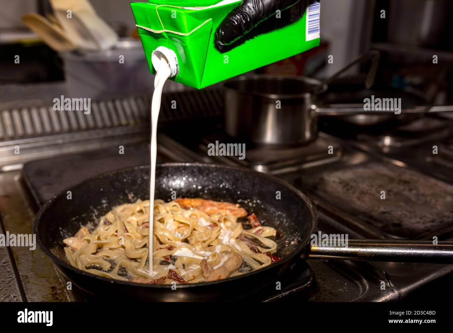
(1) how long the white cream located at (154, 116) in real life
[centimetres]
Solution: 20.8 cm.
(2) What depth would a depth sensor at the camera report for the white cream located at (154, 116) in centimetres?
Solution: 65.7 cm.
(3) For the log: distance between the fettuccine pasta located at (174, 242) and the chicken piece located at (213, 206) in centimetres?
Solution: 7.3 cm.
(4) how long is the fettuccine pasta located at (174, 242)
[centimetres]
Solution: 21.4 cm.
